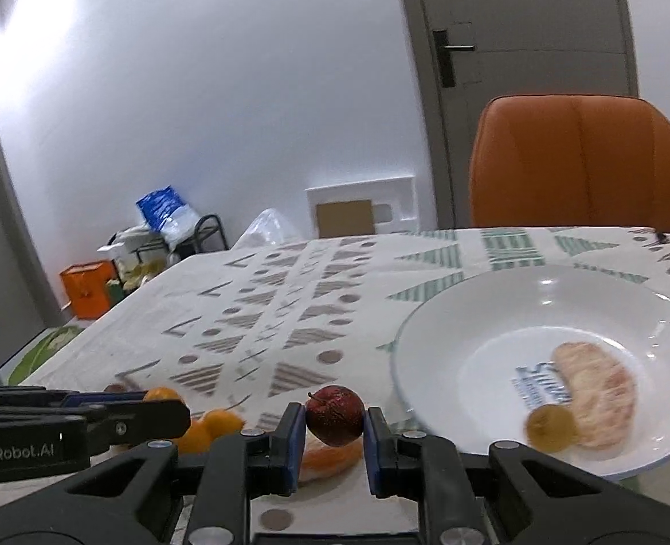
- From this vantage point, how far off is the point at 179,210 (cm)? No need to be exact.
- The depth is 192 cm.
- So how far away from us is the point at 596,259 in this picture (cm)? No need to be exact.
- Estimated at 37 cm.
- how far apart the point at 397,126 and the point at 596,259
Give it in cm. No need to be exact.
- About 136 cm.
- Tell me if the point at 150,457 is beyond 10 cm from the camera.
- no
